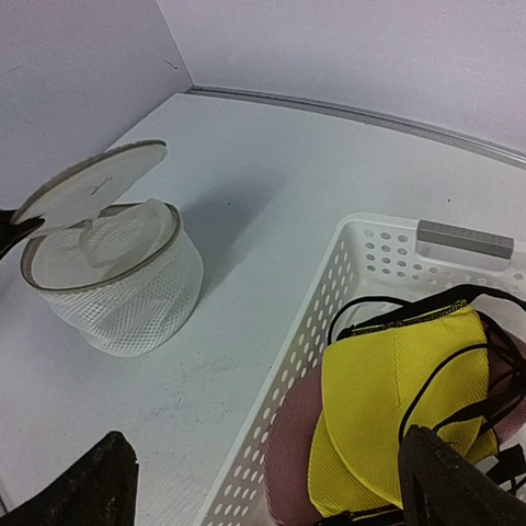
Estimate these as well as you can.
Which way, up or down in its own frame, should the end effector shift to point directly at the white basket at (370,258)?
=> down
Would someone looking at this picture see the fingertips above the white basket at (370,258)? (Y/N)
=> N
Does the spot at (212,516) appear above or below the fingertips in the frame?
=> below
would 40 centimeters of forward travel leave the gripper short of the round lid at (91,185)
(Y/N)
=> N
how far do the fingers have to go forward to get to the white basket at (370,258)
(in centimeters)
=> around 24 centimeters
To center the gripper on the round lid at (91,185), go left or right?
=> left
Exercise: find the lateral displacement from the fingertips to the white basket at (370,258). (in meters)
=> right by 0.09 meters
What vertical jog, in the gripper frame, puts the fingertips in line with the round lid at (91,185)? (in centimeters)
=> up by 2 centimeters
